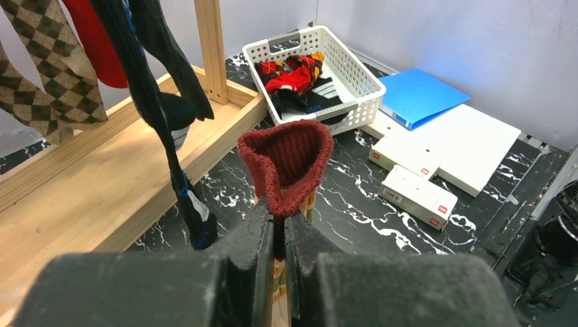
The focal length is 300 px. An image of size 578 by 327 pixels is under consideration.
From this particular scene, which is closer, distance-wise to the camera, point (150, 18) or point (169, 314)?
point (169, 314)

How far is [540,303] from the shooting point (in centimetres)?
40.0

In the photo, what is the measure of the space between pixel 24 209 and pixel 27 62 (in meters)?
0.258

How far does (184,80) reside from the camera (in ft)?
1.226

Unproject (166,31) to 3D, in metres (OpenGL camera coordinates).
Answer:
(-0.125, 0.145, -0.314)

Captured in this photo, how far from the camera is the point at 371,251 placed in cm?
45.0

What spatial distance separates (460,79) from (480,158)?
253 millimetres

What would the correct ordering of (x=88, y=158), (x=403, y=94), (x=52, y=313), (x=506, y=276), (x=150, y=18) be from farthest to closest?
(x=403, y=94) → (x=88, y=158) → (x=506, y=276) → (x=150, y=18) → (x=52, y=313)

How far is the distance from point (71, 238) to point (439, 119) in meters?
0.718

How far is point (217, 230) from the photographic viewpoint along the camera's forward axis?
0.469 metres

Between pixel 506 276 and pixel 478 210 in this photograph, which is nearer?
pixel 506 276

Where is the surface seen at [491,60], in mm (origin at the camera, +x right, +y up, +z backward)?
(454, 231, -634)

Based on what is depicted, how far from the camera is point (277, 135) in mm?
143

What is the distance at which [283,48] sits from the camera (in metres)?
0.716

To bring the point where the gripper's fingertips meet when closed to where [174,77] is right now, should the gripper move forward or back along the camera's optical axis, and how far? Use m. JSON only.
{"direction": "forward", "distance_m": 0.218}

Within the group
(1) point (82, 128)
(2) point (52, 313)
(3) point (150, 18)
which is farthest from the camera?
(1) point (82, 128)

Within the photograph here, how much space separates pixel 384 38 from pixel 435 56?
15.0cm

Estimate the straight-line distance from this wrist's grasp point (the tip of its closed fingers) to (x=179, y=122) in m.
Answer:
0.226

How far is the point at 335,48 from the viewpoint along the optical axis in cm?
67.8

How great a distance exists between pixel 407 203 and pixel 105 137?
57.8cm

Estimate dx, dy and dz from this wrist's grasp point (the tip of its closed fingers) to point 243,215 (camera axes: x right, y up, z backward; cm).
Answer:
(-6.4, -6.4, -33.9)

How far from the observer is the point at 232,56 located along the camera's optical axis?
2.659 feet

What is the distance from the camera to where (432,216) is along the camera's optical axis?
0.463 m

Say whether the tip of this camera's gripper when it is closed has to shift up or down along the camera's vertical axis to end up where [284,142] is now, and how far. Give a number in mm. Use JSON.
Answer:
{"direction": "up", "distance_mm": 30}

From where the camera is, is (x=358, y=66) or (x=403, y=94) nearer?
(x=358, y=66)

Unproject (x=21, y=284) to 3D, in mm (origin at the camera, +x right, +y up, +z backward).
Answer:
(-366, -165, -407)

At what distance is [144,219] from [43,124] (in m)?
0.216
